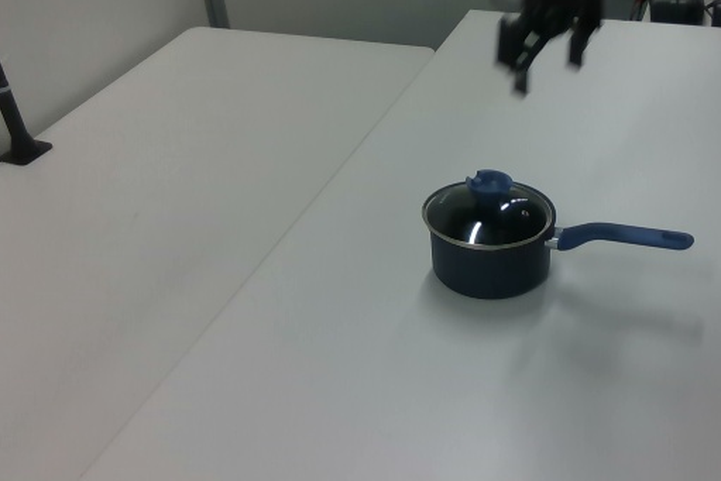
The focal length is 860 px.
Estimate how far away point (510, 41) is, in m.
0.960
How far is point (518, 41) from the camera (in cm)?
95.9
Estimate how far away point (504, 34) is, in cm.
96.4
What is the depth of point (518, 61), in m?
0.977
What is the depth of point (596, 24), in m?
1.031
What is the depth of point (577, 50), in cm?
104.7
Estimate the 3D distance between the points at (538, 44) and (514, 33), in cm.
4.1
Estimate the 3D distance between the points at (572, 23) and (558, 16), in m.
0.021
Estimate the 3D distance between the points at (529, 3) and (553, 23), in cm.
3.7
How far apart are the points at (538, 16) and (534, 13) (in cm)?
0.6
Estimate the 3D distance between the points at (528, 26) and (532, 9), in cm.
3.0
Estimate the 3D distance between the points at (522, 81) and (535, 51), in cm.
4.2
